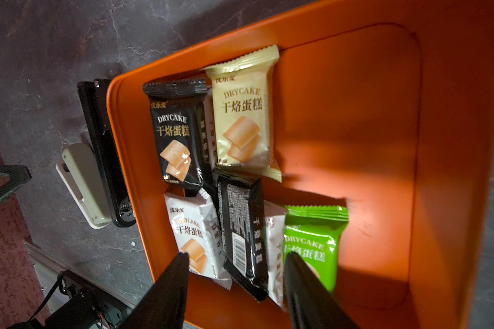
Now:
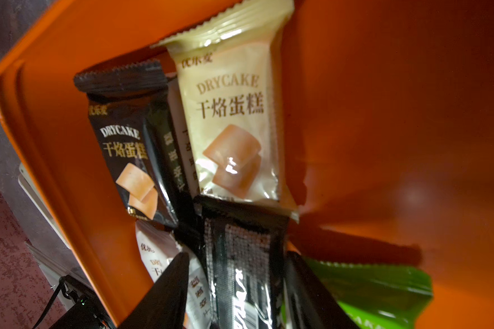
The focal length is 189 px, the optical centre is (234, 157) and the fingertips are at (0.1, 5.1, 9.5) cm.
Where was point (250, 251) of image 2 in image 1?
[239, 200]
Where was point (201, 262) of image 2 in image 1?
[217, 212]
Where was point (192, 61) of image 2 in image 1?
[222, 79]
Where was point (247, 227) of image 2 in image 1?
[238, 185]
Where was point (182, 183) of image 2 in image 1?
[207, 154]
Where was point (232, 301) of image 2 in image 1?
[232, 235]
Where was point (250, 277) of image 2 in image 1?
[240, 217]
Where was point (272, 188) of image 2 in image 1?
[266, 157]
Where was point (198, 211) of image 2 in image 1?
[214, 177]
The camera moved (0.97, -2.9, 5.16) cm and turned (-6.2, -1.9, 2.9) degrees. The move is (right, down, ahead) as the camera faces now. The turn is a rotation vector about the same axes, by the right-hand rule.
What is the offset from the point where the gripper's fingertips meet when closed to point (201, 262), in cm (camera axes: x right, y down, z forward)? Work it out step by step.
Same point in image 1: (217, 212)
Lens distortion: small
Corrected for the turn = (217, 212) rotated by (6.2, 1.9, -2.9) degrees = (226, 191)
Shift in y = 191 - 262 = -71 px
Pixels from centre = 191 - 157 = 34 px
Depth = (focal length * move down - pixels from centre * move ahead) / shift = (189 * (-2.9) - 34 * 5.16) / (-71) = (-548.1 - 175.44) / (-71) = -723.54 / (-71) = 10.2 cm
Right of the camera ~ -1.7 cm
Down from the camera ~ 5.3 cm
Offset = (right, down, depth) - fingertips = (-1.7, 5.3, 10.2) - (0.1, 5.1, 9.5) = (-1.8, 0.2, 0.7) cm
If I closed now, would that point be between the fingertips? yes
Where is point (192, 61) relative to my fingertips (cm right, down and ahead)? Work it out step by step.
Same point in image 1: (222, 79)
Lens distortion: small
Corrected for the turn = (222, 79) rotated by (6.2, 1.9, -2.9) degrees = (223, 55)
Shift in x = 223 - 192 = 31 px
Pixels from centre = 223 - 234 = -11 px
Depth = (focal length * move right - pixels from centre * move ahead) / shift = (189 * 0.97 - (-11) * 5.16) / 31 = (183.33 - (-56.76)) / 31 = 240.09 / 31 = 7.7 cm
Right of the camera ~ -1.7 cm
Down from the camera ~ -3.7 cm
Offset = (right, down, depth) - fingertips = (-1.7, -3.7, 7.7) - (0.1, 5.1, 9.5) = (-1.8, -8.8, -1.8) cm
If I closed now, would that point be between the fingertips? no
